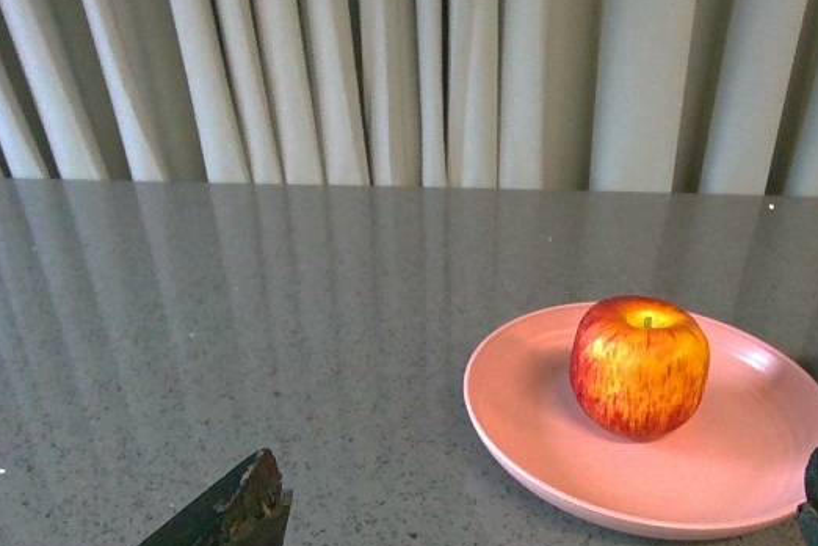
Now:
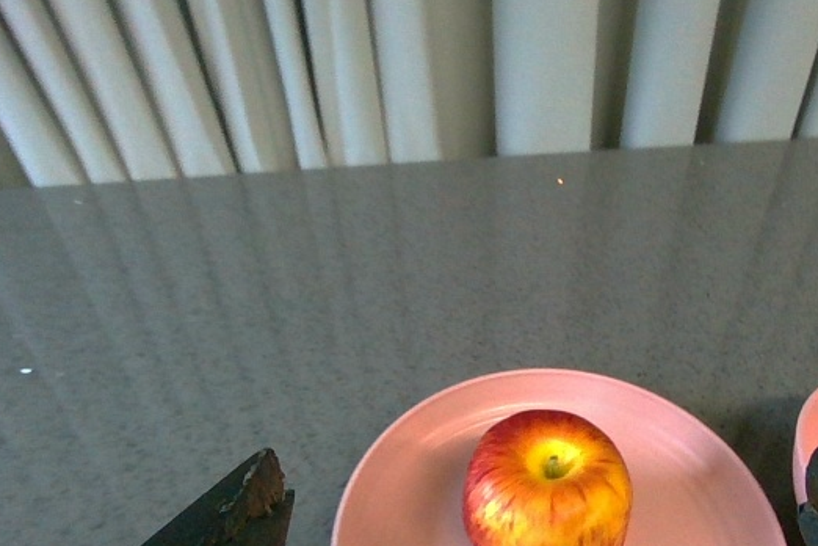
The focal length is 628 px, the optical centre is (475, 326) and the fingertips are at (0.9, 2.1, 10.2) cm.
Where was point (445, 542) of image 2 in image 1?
[548, 407]
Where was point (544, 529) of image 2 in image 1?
[641, 353]
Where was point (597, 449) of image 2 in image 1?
[683, 316]
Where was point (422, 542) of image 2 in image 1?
[530, 406]
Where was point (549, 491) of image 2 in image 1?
[646, 330]
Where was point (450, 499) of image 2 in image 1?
[551, 385]
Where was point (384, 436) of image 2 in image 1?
[501, 330]
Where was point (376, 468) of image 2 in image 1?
[495, 348]
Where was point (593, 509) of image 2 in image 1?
[680, 345]
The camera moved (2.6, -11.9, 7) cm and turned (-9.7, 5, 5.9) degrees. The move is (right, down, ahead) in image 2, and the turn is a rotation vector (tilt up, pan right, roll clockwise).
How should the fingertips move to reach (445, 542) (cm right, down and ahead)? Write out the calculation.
Match in image 1: (548, 407)
Lens distortion: small
With the camera's turn undone = (548, 407) rotated by (9.7, -5, -5.9) degrees = (495, 295)
Disparity in y = 295 − 542 = -247 px
Pixels from centre = 295 − 326 = -31 px
Depth = (focal length × move down − pixels from centre × move ahead) ÷ disparity = (628 × (-11.9) − (-31) × 7) ÷ (-247) = (-7473.2 − (-217)) ÷ (-247) = -7256.2 ÷ (-247) = 29.4 cm
Right of the camera = (x − centre x) × depth ÷ focal length = (445 − 475) × 29.4 ÷ 628 = -1.4 cm
Down from the camera = (y − centre y) × depth ÷ focal length = (542 − 326) × 29.4 ÷ 628 = 10.1 cm
From the fingertips = (right, down, depth) − fingertips = (-1.4, 10.1, 29.4) − (0.9, 2.1, 10.2) = (-2.3, 8.0, 19.2) cm
Between the fingers? no
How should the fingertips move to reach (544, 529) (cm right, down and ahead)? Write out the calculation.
Match in image 1: (641, 353)
Lens distortion: small
With the camera's turn undone = (641, 353) rotated by (9.7, -5, -5.9) degrees = (581, 233)
Disparity in y = 233 − 529 = -296 px
Pixels from centre = 233 − 326 = -93 px
Depth = (focal length × move down − pixels from centre × move ahead) ÷ disparity = (628 × (-11.9) − (-93) × 7) ÷ (-296) = (-7473.2 − (-651)) ÷ (-296) = -6822.2 ÷ (-296) = 23.0 cm
Right of the camera = (x − centre x) × depth ÷ focal length = (544 − 475) × 23.0 ÷ 628 = 2.5 cm
Down from the camera = (y − centre y) × depth ÷ focal length = (529 − 326) × 23.0 ÷ 628 = 7.4 cm
From the fingertips = (right, down, depth) − fingertips = (2.5, 7.4, 23.0) − (0.9, 2.1, 10.2) = (1.6, 5.3, 12.8) cm
Between the fingers? no
